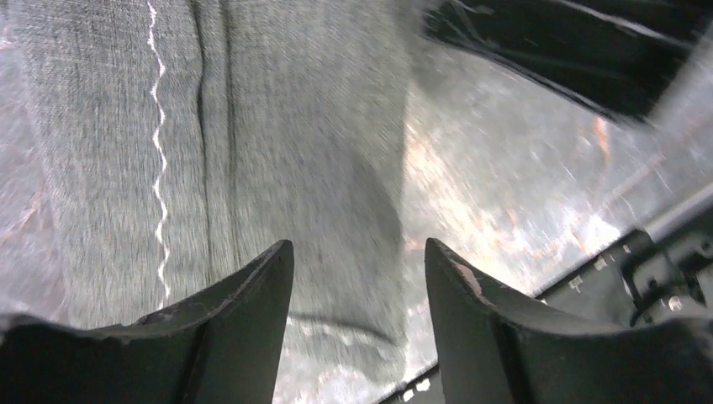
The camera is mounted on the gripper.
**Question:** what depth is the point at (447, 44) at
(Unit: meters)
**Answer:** The range from the camera to the point at (447, 44) is 0.130 meters.

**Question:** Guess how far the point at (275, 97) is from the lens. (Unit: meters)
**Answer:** The picture puts the point at (275, 97) at a depth of 0.180 meters.

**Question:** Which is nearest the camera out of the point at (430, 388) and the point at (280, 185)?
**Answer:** Of the point at (430, 388) and the point at (280, 185), nearest the camera position is the point at (280, 185).

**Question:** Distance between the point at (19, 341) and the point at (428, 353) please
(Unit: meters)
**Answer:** The Euclidean distance from the point at (19, 341) to the point at (428, 353) measures 0.226 meters.

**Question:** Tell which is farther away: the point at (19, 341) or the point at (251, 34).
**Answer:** Of the point at (19, 341) and the point at (251, 34), the one farther from the camera is the point at (251, 34).

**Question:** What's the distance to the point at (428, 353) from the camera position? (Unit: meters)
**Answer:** In this image, the depth of the point at (428, 353) is roughly 0.231 meters.

